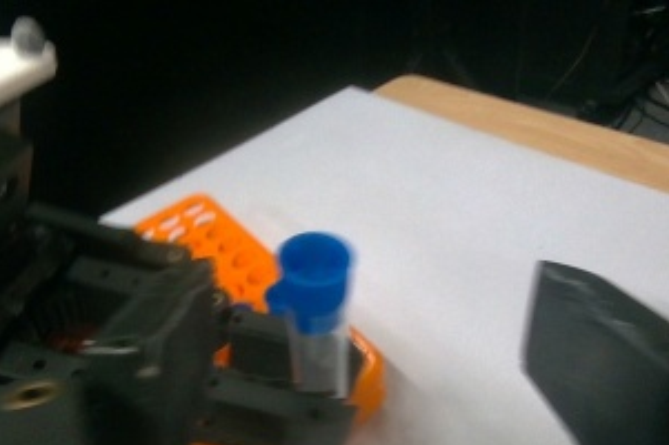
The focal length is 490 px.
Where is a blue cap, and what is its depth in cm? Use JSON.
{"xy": [305, 294], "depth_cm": 20.8}
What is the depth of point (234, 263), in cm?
33.8
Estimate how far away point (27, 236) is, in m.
0.15
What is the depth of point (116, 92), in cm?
93.8
